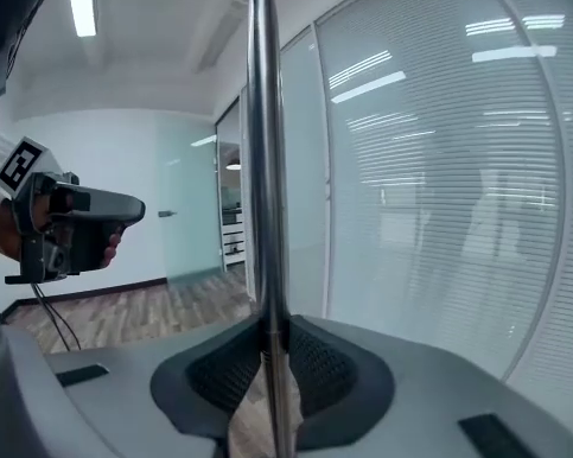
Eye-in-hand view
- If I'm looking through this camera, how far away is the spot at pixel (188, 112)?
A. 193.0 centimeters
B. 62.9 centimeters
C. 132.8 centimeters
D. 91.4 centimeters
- A
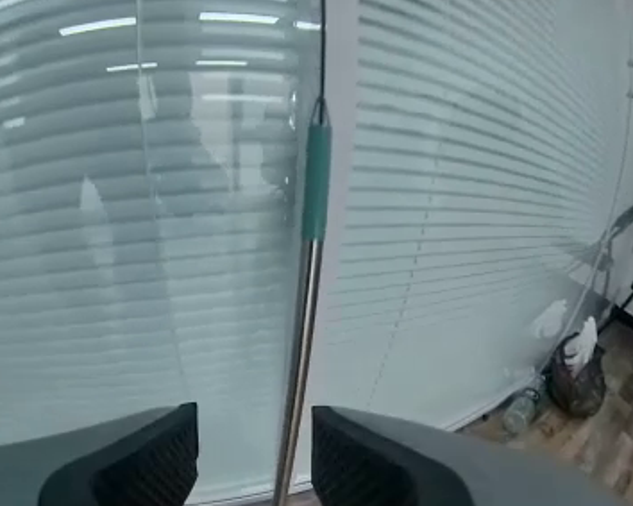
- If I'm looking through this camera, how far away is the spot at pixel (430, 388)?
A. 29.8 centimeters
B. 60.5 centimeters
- B
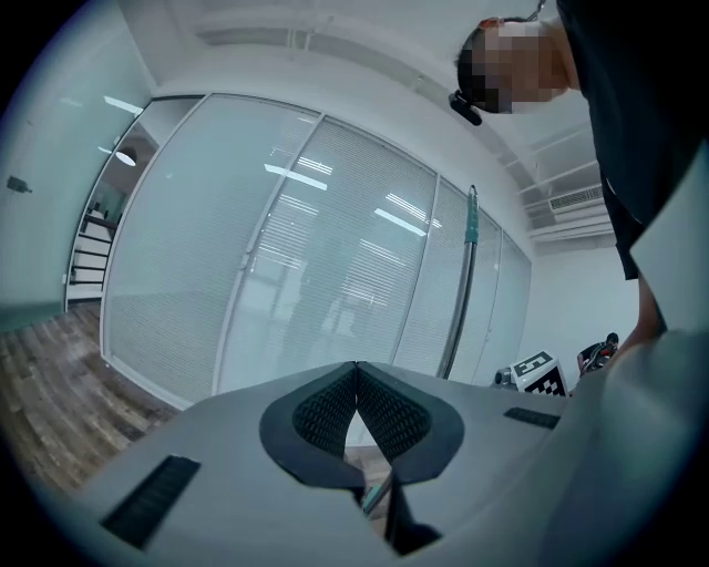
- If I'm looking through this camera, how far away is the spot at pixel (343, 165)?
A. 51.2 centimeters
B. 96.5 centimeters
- B
